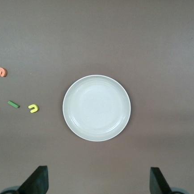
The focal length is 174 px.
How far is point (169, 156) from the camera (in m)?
0.561
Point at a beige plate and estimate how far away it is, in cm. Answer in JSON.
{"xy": [96, 107], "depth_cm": 52.4}
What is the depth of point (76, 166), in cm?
56.3
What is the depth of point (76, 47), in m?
0.495
